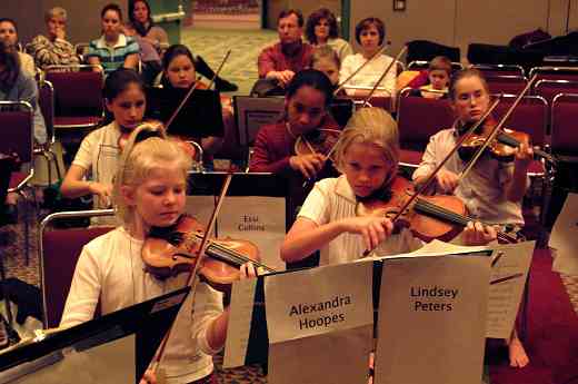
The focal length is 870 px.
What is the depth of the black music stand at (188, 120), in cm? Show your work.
Endpoints: (145, 111), (222, 116)
Physical span ≈ 33.9 cm
Span in the image = √((222 - 145)² + (116 - 111)²) = 77 px
Distance = focal length × physical span / span in the image = 870 × 33.9 / 77 = 383.0 cm
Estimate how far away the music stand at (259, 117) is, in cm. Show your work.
Endpoints: (248, 95), (248, 147)
Physical span ≈ 22.0 cm
Span in the image = 147 - 95 = 52 px
Distance = focal length × physical span / span in the image = 870 × 22.0 / 52 = 368.1 cm
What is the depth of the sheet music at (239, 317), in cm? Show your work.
Endpoints: (244, 278), (232, 368)
Physical span ≈ 15.7 cm
Span in the image = √((244 - 232)² + (368 - 278)²) = 91 px
Distance = focal length × physical span / span in the image = 870 × 15.7 / 91 = 150.1 cm
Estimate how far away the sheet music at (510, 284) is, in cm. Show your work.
Endpoints: (514, 243), (502, 339)
Physical span ≈ 18.9 cm
Span in the image = √((514 - 502)² + (339 - 243)²) = 97 px
Distance = focal length × physical span / span in the image = 870 × 18.9 / 97 = 169.5 cm
